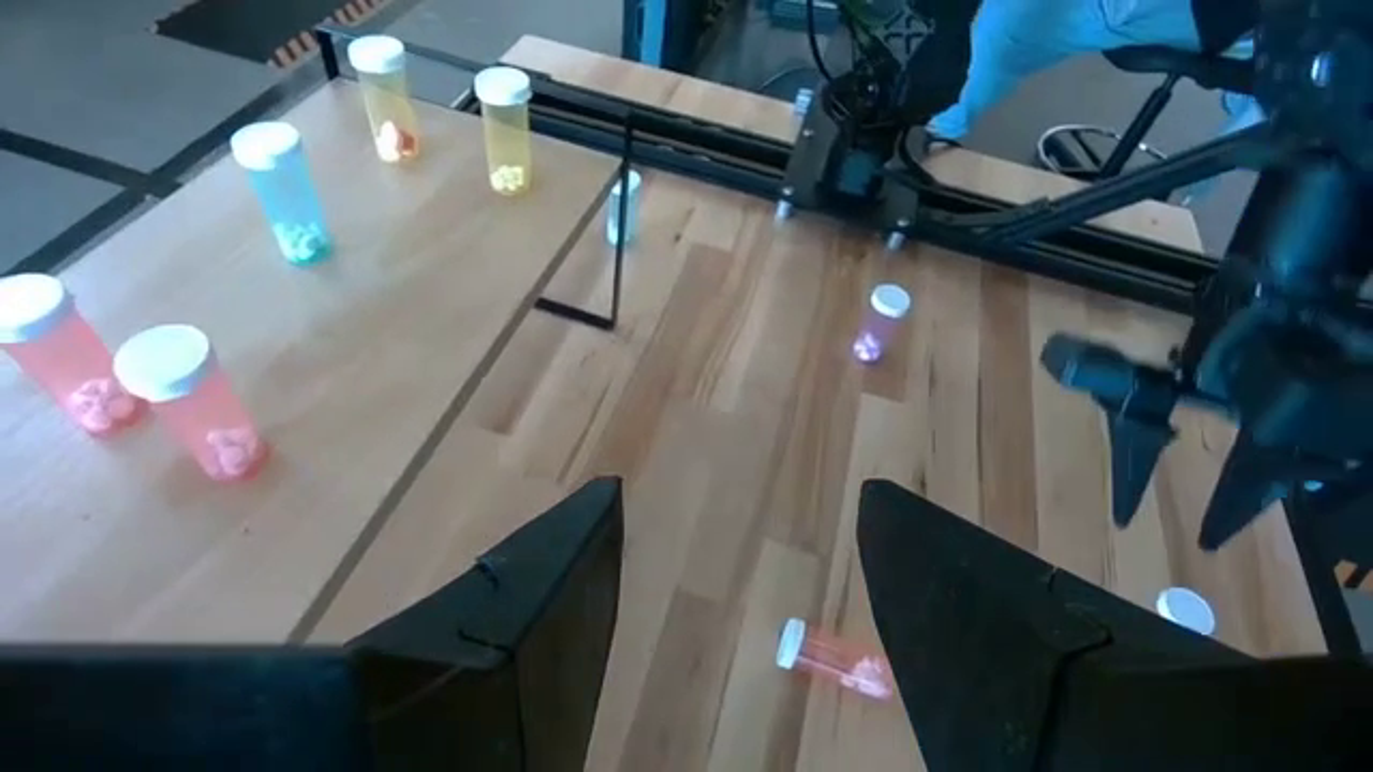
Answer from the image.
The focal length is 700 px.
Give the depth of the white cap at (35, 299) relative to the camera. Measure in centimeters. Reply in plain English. In this image, the depth of the white cap at (35, 299) is roughly 22.8 centimeters.
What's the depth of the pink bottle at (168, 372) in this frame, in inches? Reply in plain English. The z-distance from the camera to the pink bottle at (168, 372) is 8.5 inches.
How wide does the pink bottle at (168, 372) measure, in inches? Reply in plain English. For the pink bottle at (168, 372), the width is 0.9 inches.
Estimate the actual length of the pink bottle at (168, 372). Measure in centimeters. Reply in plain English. The longest side of the pink bottle at (168, 372) is approximately 6.3 centimeters.
